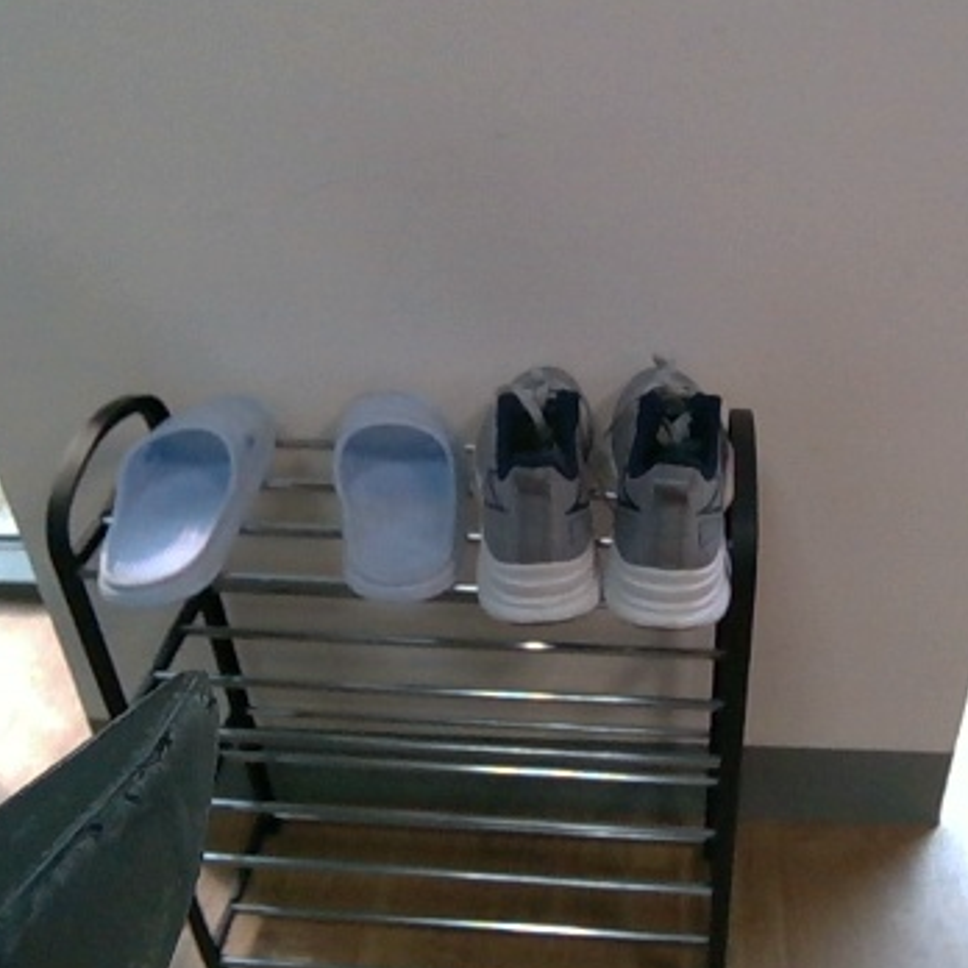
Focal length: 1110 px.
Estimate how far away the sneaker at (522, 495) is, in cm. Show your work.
True size ≈ 7.0 cm
Edges: (483, 496), (591, 494)
Size in the image = √((591 − 483)² + (496 − 494)²) = 108 px
Depth = focal length × true size ÷ size in the image = 1110 × 7.0 ÷ 108 = 71.9 cm
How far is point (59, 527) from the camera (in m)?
0.74
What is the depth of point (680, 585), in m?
0.70
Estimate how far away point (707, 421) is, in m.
0.69
